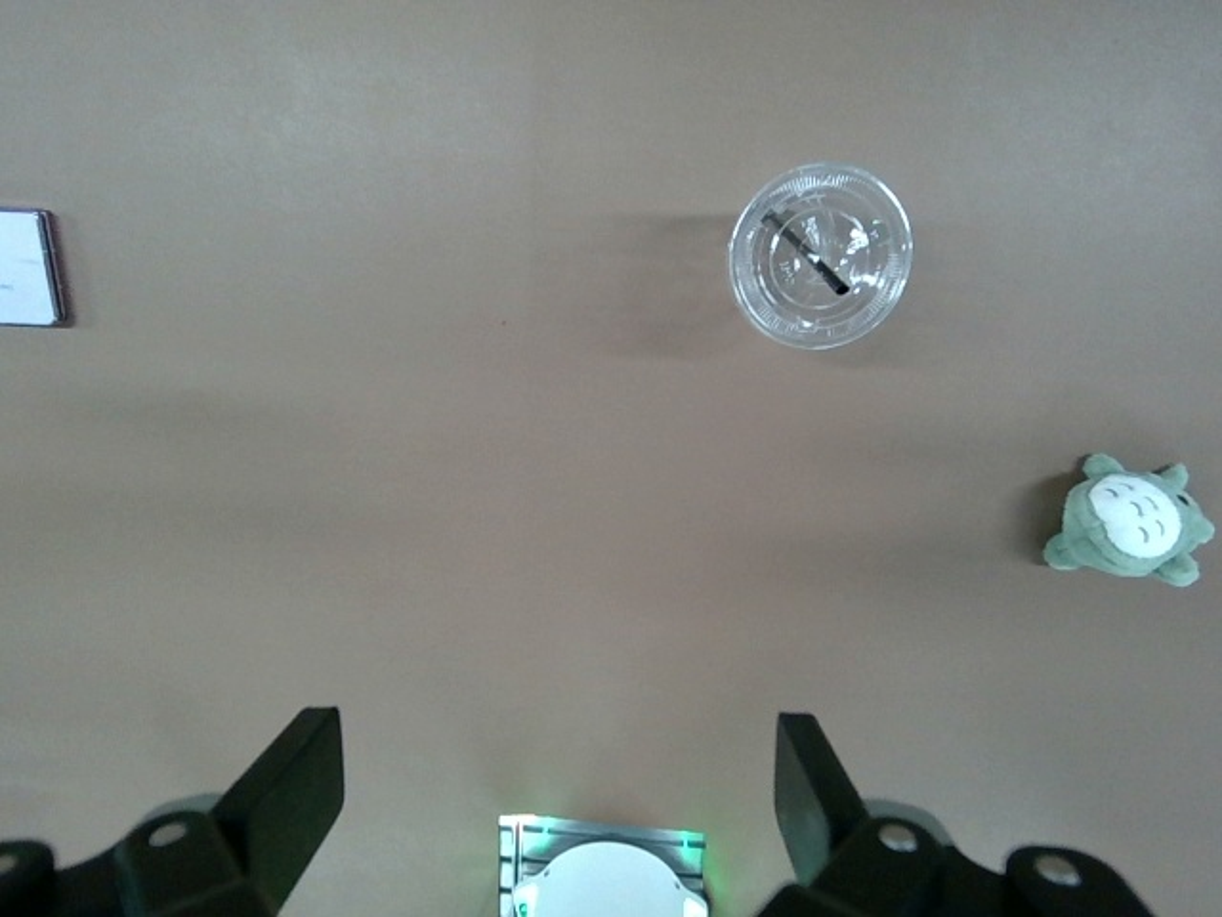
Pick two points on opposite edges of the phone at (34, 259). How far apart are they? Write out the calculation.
Actual size: about 8.9 cm
Edges: (34, 209), (34, 325)
Apparent size = 325 - 209 = 116 px
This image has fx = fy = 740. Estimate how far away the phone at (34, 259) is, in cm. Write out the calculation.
Depth = focal length * actual size / apparent size = 740 * 8.9 / 116 = 56.8 cm
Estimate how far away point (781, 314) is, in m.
0.412
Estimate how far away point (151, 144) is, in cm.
54.2
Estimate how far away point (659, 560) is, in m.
0.614
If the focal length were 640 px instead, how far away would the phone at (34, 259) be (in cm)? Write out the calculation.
Depth = focal length * actual size / apparent size = 640 * 8.9 / 116 = 49.1 cm
